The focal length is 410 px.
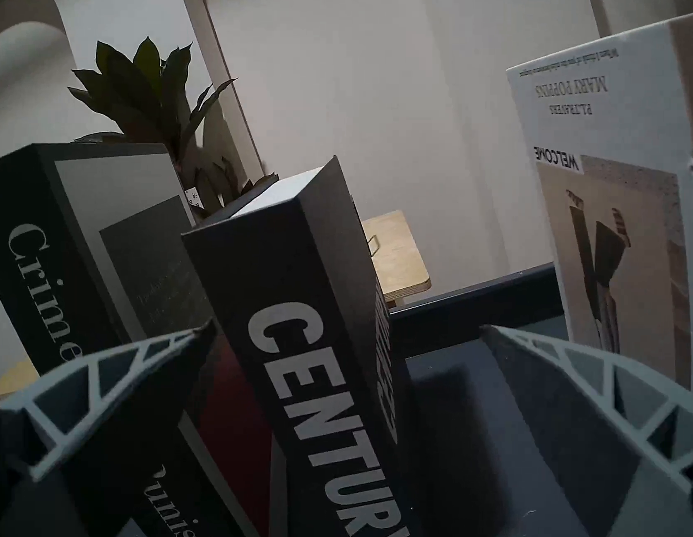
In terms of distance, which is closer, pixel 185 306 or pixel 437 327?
pixel 185 306

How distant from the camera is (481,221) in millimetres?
1544

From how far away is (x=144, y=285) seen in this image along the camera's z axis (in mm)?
189

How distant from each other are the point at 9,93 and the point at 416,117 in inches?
70.69

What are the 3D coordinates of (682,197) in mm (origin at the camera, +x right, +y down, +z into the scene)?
(118, -23, 124)

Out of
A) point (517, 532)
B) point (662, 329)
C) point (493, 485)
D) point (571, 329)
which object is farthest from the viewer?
point (571, 329)

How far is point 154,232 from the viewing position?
219 millimetres

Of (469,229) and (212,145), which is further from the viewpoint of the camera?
(469,229)

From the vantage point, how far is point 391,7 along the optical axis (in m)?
1.308

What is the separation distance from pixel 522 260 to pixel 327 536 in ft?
4.373

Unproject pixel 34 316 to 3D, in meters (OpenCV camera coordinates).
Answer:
(-0.120, 0.020, 0.145)

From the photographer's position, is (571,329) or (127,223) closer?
(127,223)

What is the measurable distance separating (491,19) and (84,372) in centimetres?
143.3

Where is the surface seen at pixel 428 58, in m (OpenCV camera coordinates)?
(0.296, -0.755, 1.359)

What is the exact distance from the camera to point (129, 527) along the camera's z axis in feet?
1.014

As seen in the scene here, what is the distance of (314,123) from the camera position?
1488 millimetres

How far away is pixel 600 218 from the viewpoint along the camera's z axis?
0.194 meters

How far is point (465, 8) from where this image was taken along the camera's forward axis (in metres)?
1.144

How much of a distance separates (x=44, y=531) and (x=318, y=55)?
61.99 inches

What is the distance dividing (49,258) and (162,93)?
121.8cm

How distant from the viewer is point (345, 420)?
0.548 ft

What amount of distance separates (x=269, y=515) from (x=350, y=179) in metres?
1.402

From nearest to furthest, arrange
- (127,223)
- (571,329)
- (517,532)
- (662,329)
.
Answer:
(662,329) → (127,223) → (517,532) → (571,329)
